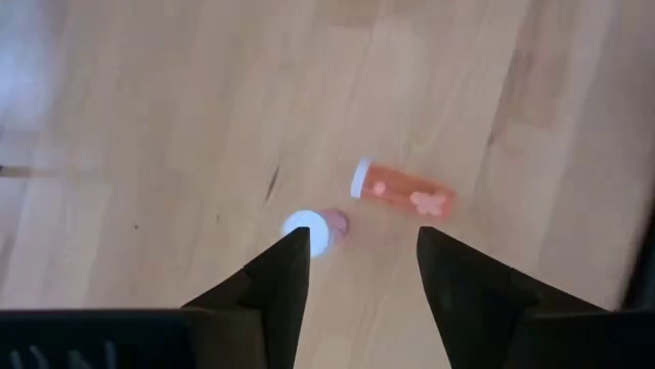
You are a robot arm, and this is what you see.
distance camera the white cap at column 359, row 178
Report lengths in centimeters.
25.9
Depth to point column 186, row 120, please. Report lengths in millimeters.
290
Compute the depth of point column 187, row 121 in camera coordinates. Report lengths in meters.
0.290
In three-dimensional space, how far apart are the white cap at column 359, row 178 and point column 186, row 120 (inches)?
6.3
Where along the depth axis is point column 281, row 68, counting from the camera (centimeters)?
28.5
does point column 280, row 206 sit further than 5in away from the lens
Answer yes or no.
Yes
